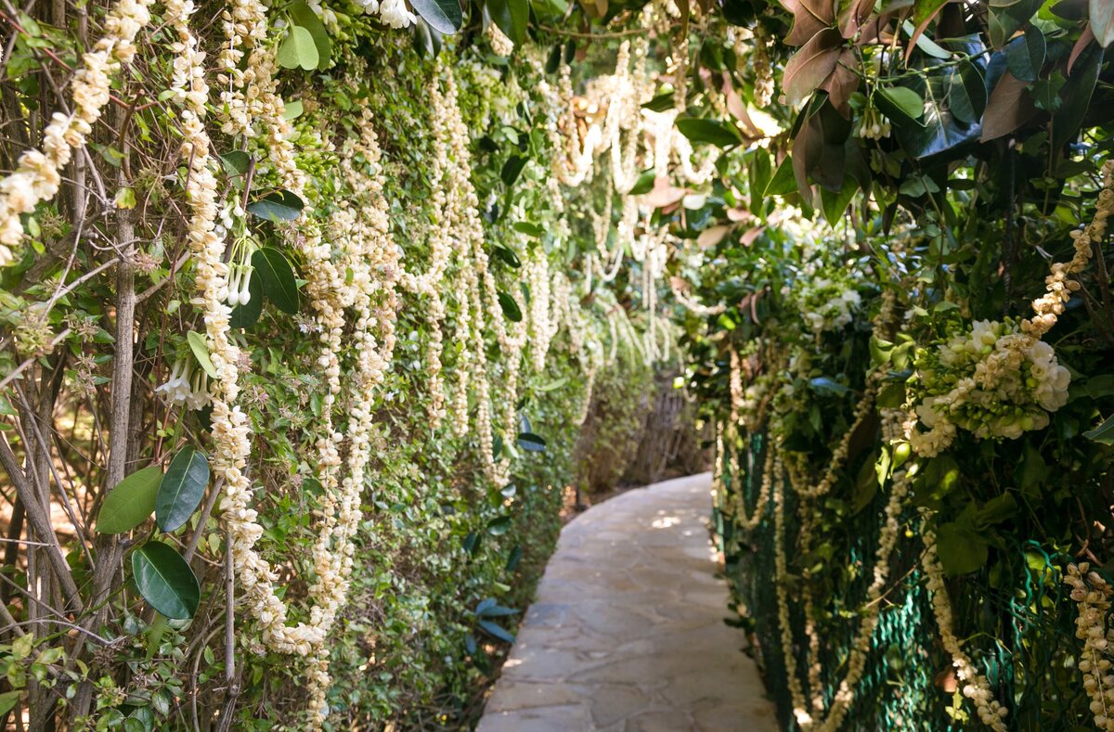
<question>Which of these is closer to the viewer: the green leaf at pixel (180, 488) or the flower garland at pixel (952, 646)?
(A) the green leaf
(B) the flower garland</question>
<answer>A</answer>
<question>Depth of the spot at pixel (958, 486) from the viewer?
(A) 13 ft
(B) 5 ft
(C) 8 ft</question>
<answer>B</answer>
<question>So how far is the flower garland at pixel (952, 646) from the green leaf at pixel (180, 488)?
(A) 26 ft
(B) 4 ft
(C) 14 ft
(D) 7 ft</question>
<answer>B</answer>
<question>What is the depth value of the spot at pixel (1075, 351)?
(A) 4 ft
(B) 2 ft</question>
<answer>A</answer>
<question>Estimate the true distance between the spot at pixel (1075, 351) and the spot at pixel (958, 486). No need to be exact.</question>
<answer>1 ft</answer>
